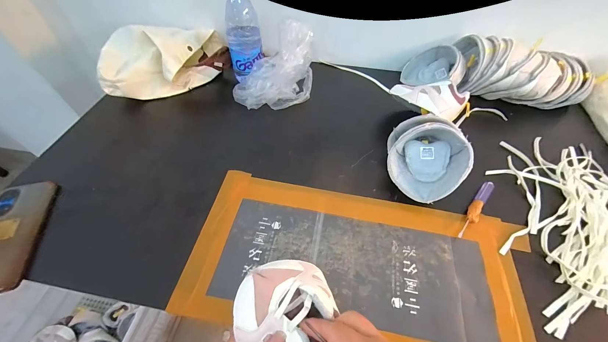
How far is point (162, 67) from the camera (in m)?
0.509
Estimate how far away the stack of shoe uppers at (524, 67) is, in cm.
52.3
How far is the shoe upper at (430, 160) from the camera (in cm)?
40.6
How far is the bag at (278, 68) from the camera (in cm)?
50.6
